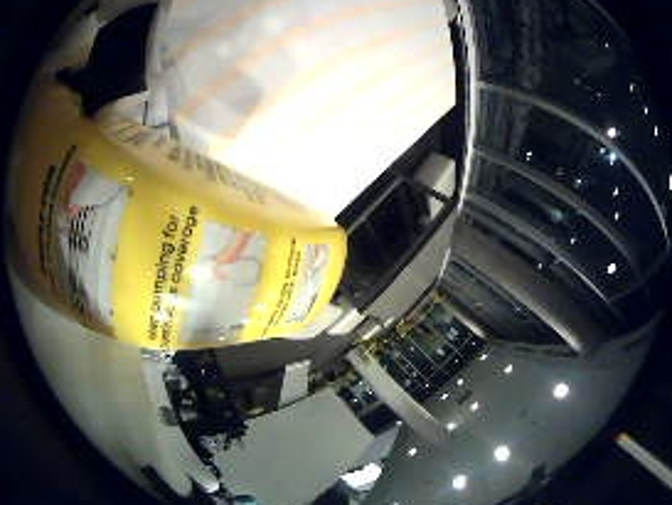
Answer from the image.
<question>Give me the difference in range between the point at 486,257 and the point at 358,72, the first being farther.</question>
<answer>Subtracting the depth of the point at 358,72 from that of the point at 486,257 gives 6.6 feet.</answer>
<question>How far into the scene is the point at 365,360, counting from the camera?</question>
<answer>Measured from the camera, the point at 365,360 is 12.1 feet away.</answer>
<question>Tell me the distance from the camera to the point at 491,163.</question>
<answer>Seen from the camera, the point at 491,163 lies at a depth of 6.4 feet.</answer>
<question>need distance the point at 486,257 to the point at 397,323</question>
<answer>The point at 397,323 lies at a distance from the point at 486,257 of about 8.4 feet.</answer>
